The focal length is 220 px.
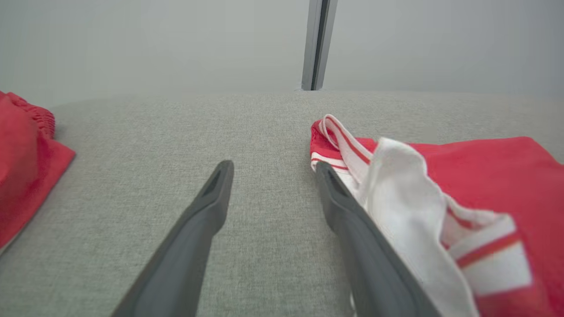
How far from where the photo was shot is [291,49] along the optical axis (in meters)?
0.566

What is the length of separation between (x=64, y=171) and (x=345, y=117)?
0.301 m

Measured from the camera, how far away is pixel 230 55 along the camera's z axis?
56.7 centimetres

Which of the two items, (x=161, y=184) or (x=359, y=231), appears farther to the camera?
(x=161, y=184)

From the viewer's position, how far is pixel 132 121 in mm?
269

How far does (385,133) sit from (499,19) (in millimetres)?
636

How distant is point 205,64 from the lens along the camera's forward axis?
0.578 metres

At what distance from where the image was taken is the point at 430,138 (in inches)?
9.14

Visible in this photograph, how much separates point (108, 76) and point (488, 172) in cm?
80.5

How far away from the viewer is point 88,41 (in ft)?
1.715

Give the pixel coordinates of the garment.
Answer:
(497, 184)

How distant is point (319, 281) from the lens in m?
0.129

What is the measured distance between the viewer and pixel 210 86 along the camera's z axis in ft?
2.022

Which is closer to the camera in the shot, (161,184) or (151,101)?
(161,184)

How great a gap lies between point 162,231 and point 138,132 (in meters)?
0.149

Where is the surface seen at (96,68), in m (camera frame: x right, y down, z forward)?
(-0.501, -0.229, 0.566)

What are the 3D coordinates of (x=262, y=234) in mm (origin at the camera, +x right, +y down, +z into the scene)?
(-13, 58, 151)
